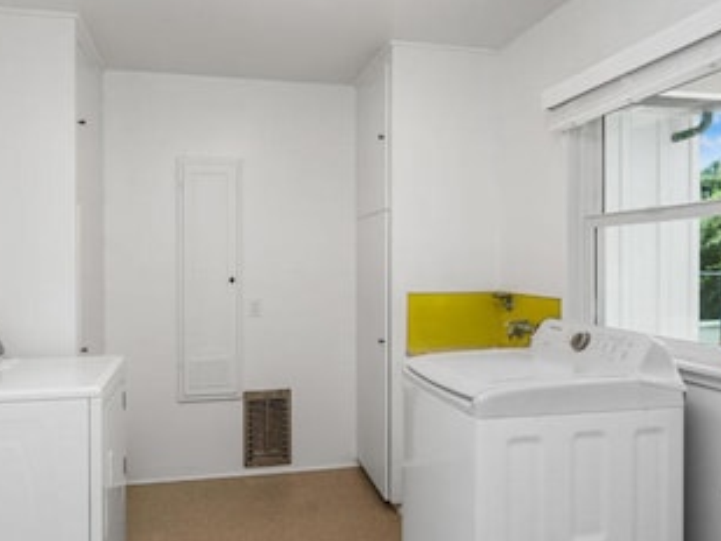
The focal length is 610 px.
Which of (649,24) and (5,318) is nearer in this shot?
(649,24)

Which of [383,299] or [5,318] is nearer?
[5,318]

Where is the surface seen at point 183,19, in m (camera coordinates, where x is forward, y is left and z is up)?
(2.84, 0.84, 1.18)

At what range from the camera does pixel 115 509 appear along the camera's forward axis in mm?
2343

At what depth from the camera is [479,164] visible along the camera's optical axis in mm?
3312

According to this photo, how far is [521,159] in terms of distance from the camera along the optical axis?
306cm

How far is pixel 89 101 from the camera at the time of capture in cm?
315

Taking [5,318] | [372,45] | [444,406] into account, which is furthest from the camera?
[372,45]

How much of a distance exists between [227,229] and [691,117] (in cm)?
255

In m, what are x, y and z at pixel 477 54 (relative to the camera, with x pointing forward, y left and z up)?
(3.30, -0.62, 1.16)

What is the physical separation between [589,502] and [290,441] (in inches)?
93.1

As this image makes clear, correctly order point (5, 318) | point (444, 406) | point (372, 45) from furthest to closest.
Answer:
point (372, 45)
point (5, 318)
point (444, 406)

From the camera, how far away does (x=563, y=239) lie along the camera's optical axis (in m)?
2.70

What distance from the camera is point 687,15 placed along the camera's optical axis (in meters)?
2.03

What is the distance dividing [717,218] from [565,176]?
74 centimetres

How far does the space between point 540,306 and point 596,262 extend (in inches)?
14.5

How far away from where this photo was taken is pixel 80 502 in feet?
6.51

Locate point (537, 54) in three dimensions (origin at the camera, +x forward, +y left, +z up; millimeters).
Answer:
(2922, -836, 1026)

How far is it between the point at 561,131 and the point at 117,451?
7.45 ft

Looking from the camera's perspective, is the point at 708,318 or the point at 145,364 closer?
the point at 708,318

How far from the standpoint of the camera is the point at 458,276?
10.7ft

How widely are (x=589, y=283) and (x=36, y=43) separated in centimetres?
269

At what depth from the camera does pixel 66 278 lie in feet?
9.00
